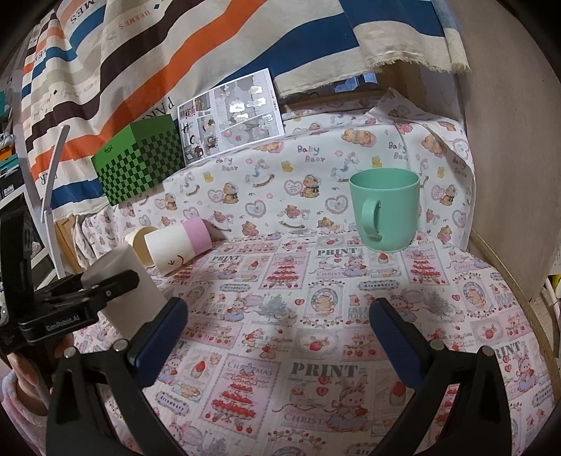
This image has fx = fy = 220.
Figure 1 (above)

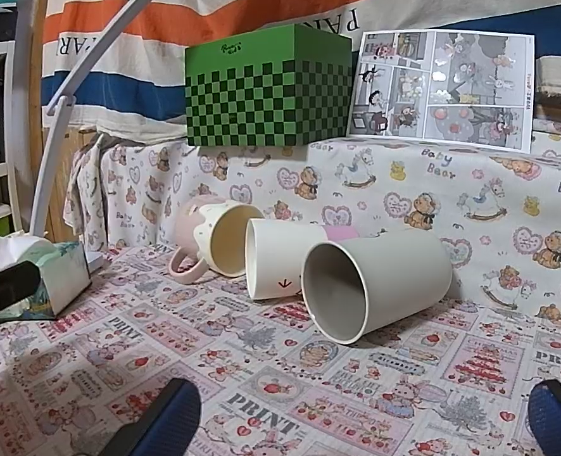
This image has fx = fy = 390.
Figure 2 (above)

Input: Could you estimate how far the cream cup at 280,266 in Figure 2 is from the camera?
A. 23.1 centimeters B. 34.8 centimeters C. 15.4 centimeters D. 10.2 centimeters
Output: B. 34.8 centimeters
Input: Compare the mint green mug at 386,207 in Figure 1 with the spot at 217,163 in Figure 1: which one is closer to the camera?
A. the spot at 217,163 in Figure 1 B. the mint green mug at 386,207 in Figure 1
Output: B. the mint green mug at 386,207 in Figure 1
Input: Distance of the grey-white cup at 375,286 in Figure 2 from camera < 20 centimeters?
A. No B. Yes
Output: A. No
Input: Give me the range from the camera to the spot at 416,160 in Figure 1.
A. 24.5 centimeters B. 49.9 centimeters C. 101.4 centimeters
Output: A. 24.5 centimeters
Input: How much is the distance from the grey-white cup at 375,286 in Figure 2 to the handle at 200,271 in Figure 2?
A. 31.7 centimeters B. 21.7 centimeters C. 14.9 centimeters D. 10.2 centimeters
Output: B. 21.7 centimeters
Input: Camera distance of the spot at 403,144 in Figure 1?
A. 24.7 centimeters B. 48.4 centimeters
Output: A. 24.7 centimeters
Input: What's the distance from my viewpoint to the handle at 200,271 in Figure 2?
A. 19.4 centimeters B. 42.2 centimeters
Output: B. 42.2 centimeters
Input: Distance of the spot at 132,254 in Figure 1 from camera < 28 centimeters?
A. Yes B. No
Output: A. Yes
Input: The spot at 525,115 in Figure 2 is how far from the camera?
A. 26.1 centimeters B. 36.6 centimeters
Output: B. 36.6 centimeters
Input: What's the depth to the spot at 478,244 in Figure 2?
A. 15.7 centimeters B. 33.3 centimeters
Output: B. 33.3 centimeters
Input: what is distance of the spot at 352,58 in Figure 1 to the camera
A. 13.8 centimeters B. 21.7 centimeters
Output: B. 21.7 centimeters
